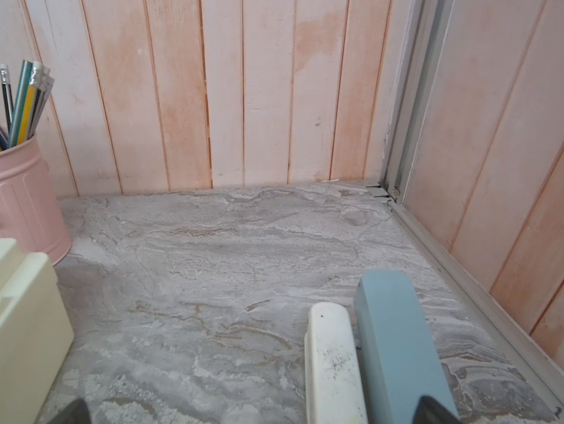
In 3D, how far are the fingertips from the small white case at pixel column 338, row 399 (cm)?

11.2 centimetres

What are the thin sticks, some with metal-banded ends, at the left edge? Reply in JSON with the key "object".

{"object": "pencils"}

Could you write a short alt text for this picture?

A marbled grey surface against wood-plank walls, with a few desk items around its edges.

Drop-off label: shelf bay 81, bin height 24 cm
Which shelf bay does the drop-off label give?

Bay 81

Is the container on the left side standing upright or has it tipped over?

Standing upright

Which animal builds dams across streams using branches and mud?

The beaver

